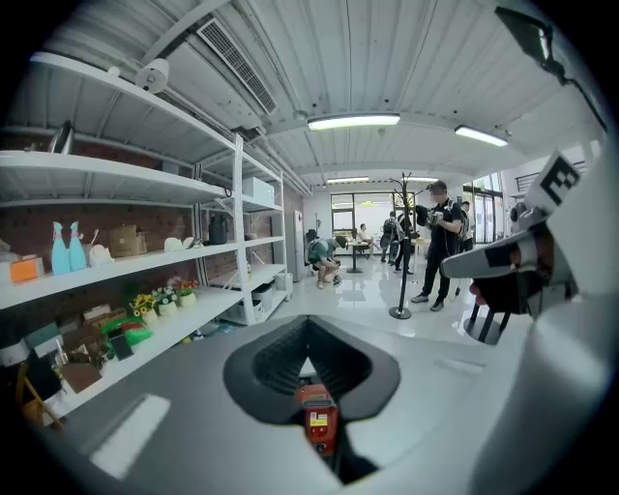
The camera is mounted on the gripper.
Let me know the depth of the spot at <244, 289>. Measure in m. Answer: 1.120
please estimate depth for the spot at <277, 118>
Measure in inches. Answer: 66.9
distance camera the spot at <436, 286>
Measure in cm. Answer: 211.1
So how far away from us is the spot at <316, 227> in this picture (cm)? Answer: 491.1
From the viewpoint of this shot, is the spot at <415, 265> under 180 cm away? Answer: no
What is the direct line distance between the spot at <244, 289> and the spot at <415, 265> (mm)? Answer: 3551
